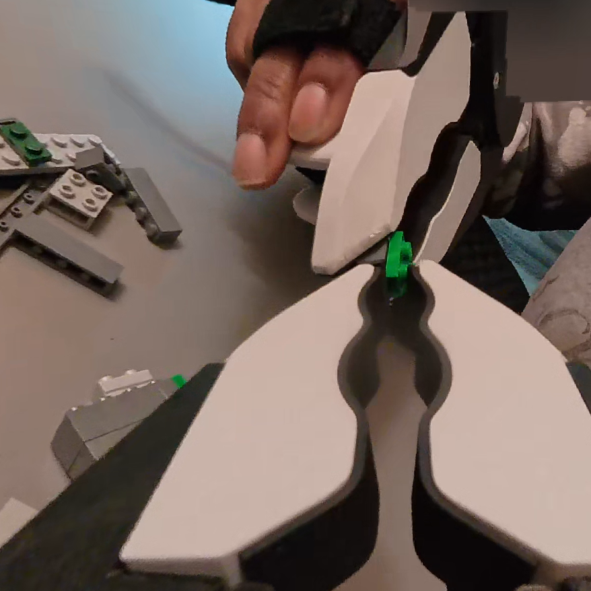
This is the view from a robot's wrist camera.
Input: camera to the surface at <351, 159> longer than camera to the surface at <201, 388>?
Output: Yes
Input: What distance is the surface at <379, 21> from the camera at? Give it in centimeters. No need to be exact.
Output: 15 cm
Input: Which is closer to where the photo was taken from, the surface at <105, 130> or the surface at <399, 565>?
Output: The surface at <399, 565>
